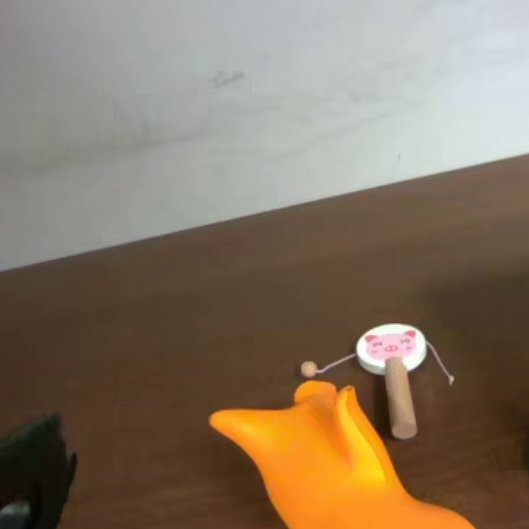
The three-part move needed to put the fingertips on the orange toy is zero centimetres to the right, ten centimetres down and nine centimetres forward.
